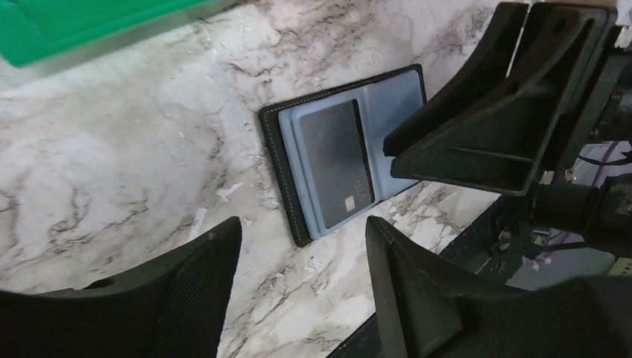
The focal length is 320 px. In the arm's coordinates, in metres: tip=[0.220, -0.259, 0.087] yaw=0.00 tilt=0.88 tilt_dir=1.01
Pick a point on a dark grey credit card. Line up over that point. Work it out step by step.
Dark grey credit card: pixel (330, 126)
Spot straight below the gripper: (241, 194)
Error right in the picture ~ 0.062 m
Error up in the picture ~ 0.045 m
Picture right, in the arm's axes = (cos(yaw), sin(yaw)) = (cos(0.00), sin(0.00)) = (1.000, 0.000)
Picture up, in the arm's axes = (-sin(yaw), cos(yaw)) = (0.000, 1.000)
Move = error right * picture right + error up * picture up = 0.062 * (1.000, 0.000) + 0.045 * (0.000, 1.000) = (0.062, 0.045) m
Goal = tip + move = (0.220, -0.259) + (0.062, 0.045) = (0.282, -0.214) m
Distance to move = sqrt(0.062**2 + 0.045**2) = 0.077 m
Lined up to begin with (within 0.02 m)? 0.077 >= 0.02, so no
